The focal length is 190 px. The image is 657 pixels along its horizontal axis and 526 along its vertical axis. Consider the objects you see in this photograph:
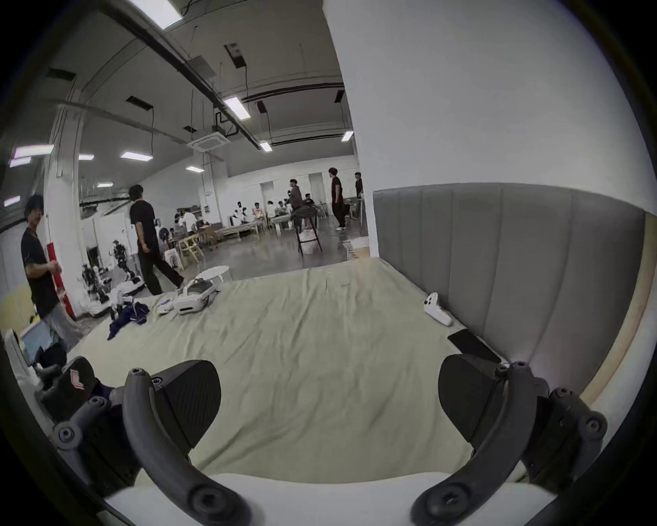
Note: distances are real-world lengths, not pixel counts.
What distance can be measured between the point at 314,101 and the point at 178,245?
718.7cm

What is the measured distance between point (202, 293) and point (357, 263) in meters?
0.823

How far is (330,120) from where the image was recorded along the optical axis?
713.9 centimetres

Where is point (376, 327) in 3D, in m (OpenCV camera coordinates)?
(0.139, 0.185, 0.533)

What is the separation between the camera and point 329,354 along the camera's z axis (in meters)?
0.461

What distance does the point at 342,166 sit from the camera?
7283 millimetres

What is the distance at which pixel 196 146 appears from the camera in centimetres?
412.2

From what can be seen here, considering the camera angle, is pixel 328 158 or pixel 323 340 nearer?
pixel 323 340

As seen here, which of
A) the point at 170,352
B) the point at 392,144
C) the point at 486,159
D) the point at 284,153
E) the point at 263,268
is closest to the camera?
the point at 486,159

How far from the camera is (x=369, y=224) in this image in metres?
1.457

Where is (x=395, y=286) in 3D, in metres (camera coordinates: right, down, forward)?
(0.268, 0.090, 0.748)

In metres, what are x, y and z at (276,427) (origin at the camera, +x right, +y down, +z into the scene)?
(-0.098, 0.311, 0.274)

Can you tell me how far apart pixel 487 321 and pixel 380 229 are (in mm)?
741

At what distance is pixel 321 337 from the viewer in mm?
528

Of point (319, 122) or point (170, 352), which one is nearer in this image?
point (170, 352)

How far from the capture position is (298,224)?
3112 mm

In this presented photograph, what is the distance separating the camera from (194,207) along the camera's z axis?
6.808 meters

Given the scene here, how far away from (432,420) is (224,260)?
4.501m

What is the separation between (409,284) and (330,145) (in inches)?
318.62

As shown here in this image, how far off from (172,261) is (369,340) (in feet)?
15.900

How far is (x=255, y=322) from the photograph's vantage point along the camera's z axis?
0.637m

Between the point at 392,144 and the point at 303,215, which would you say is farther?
the point at 303,215

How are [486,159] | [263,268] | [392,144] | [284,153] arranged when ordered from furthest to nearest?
[284,153] → [263,268] → [392,144] → [486,159]
